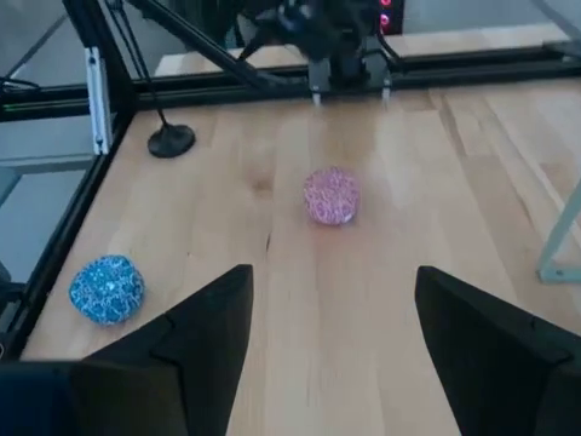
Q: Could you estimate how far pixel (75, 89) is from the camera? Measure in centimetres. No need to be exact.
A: roughly 66cm
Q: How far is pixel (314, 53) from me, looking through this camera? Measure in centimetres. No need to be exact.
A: roughly 43cm
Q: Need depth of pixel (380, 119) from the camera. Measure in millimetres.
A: roughly 566mm
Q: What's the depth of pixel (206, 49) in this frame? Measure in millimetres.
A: roughly 561mm
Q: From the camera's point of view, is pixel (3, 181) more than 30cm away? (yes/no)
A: yes
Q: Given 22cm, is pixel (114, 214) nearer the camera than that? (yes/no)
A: no
